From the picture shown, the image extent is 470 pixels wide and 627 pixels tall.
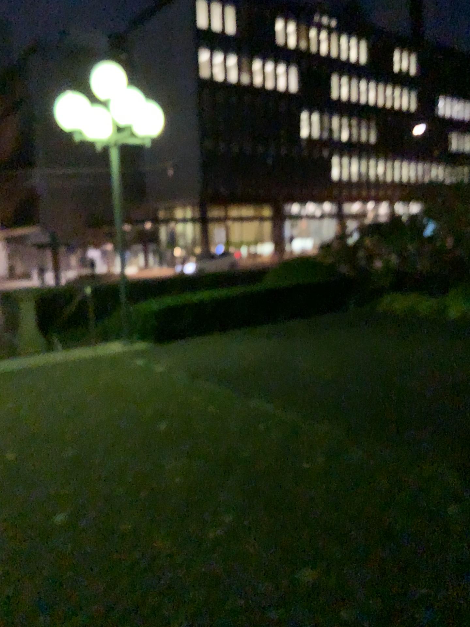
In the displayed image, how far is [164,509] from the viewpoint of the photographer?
3102 millimetres

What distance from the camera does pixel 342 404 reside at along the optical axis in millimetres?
4898

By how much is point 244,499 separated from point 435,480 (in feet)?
3.85

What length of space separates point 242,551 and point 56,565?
3.03ft

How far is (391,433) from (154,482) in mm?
1881

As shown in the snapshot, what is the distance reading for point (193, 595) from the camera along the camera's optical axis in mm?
2355

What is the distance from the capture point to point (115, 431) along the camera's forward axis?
4.49 metres

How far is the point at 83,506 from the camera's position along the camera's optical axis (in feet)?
10.5

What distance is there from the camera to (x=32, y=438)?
4.39 meters

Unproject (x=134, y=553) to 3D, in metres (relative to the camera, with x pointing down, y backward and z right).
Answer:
(1.25, -2.69, -0.50)

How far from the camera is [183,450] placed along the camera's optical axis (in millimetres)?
3990

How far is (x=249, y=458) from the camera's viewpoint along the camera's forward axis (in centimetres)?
380

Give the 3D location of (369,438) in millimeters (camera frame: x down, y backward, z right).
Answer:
(1008, -4066, 1038)

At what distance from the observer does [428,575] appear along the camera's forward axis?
2.42 m

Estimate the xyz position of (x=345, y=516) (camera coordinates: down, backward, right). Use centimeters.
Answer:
(116, -294, 61)
